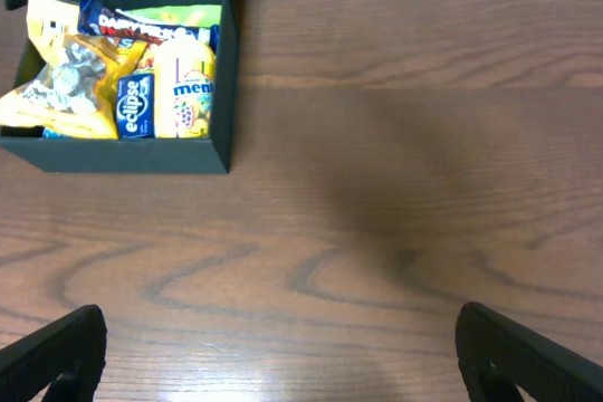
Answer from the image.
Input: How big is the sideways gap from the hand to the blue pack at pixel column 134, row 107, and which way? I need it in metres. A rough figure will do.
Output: Something like 0.14 m to the left.
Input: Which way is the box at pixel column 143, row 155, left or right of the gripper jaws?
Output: Easy: left.
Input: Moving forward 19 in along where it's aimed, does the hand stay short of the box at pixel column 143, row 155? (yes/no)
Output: No
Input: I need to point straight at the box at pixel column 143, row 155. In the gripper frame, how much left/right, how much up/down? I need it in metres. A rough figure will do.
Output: Shift 0.13 m to the left and 0.03 m down.
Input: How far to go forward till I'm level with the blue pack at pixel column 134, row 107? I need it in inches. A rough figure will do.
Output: 11 in along the approach axis.
